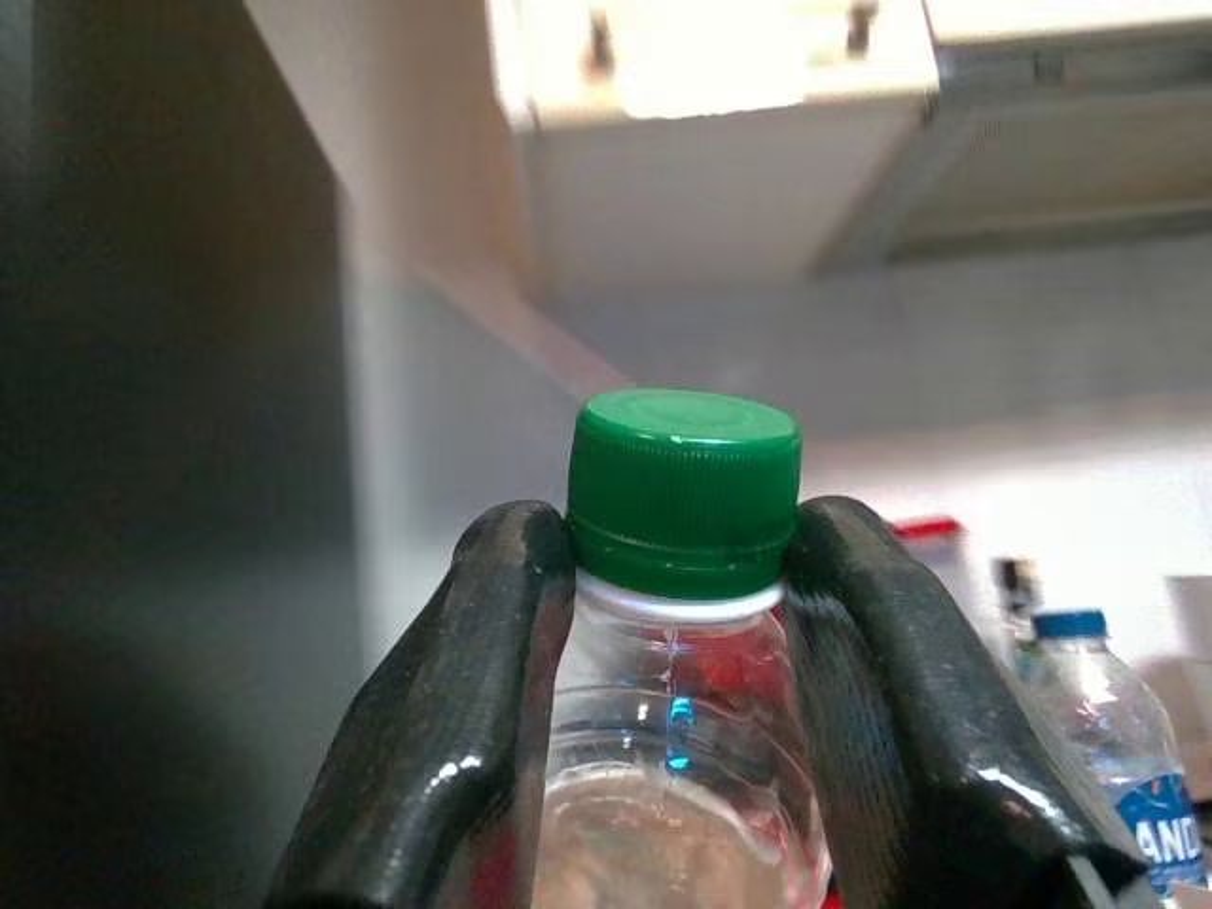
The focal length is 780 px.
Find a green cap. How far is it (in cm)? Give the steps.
Pixel: (684, 478)
Opposite edges: (570, 484), (793, 503)
Span in pixels = sqrt((793 - 570)^2 + (503 - 484)^2) = 224 px
True span: about 2.6 cm
Distance from the camera = focal length * true span / span in pixels = 780 * 2.6 / 224 = 9.1 cm
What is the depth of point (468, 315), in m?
0.830
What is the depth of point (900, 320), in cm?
85.4
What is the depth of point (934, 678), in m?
0.061
